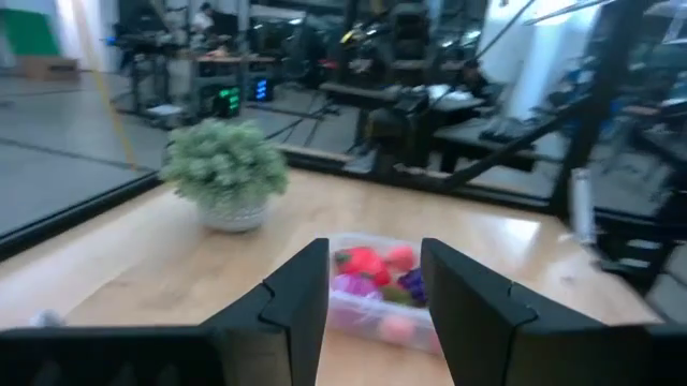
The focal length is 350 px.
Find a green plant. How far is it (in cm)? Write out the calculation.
Pixel: (225, 167)
Edges: (167, 161), (286, 171)
Span in the image = √((286 − 167)² + (171 − 161)²) = 119 px
Actual span ≈ 14.3 cm
Distance = focal length × actual span / span in the image = 350 × 14.3 / 119 = 42.1 cm
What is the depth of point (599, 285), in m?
0.466
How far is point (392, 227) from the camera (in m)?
0.544
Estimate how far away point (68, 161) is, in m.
2.643
